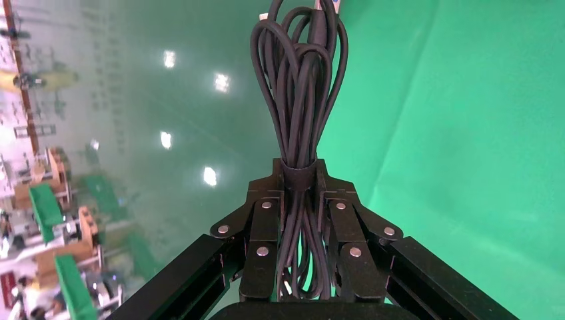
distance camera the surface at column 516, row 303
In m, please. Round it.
0.28 m
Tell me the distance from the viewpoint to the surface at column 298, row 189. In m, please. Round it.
0.15 m
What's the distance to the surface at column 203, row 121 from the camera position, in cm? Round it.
54 cm
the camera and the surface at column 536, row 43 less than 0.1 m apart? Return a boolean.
false
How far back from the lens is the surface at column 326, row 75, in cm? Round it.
13 cm
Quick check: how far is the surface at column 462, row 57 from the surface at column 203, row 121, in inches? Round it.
17 in
